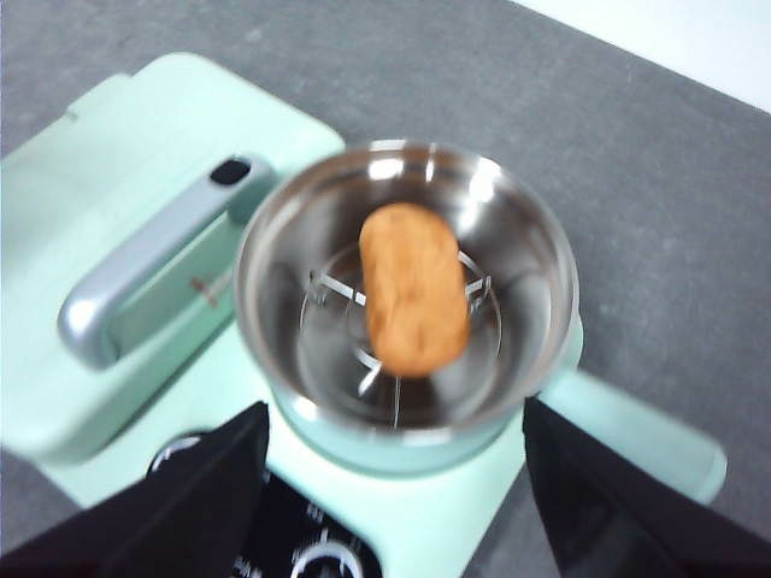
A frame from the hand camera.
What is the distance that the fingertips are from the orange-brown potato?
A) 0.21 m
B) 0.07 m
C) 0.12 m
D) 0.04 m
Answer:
C) 0.12 m
